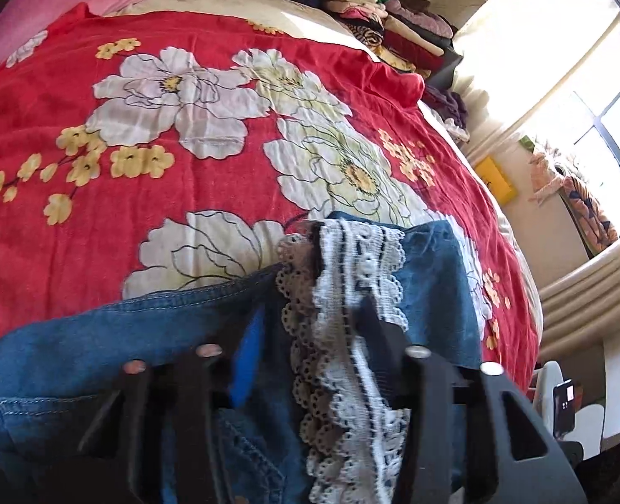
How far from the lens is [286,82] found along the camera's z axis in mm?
250

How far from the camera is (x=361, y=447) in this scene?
3.02 inches

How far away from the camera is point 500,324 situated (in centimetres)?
23.4

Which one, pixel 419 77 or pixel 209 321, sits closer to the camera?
pixel 209 321

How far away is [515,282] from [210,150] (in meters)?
0.410

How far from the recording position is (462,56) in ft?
3.872

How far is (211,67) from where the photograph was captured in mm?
199

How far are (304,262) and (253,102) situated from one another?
0.559ft

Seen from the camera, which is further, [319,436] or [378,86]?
[378,86]

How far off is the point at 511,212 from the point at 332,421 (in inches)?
69.15

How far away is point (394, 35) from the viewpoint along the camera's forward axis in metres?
1.125

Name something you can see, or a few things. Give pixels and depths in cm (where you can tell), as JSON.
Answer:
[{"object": "denim", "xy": [104, 342], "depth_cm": 6.8}, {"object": "lace", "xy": [354, 275]}]

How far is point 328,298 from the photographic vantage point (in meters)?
0.102

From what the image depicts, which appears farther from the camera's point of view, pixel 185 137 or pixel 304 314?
pixel 185 137

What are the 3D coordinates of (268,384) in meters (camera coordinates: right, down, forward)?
(-0.018, 0.058, 0.100)

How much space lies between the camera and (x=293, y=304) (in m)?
0.111

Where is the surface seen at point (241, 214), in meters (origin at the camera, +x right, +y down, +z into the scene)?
(-0.041, -0.022, 0.148)

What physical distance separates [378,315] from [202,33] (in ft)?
1.150
